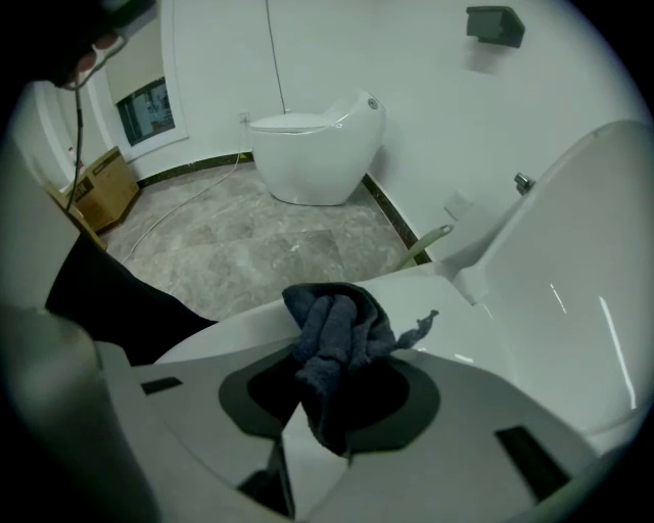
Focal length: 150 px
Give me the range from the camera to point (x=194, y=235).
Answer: 26.2 in.
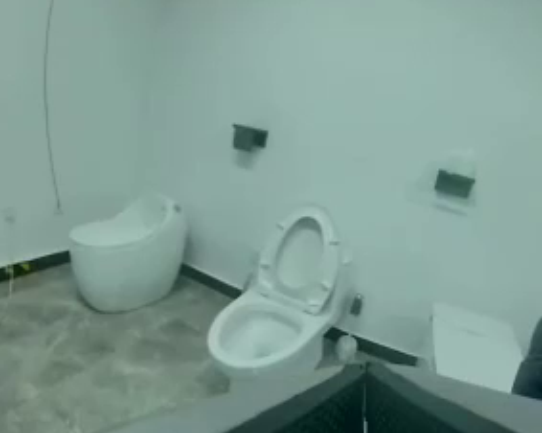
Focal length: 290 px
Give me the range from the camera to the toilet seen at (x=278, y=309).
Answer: 48.4 in.
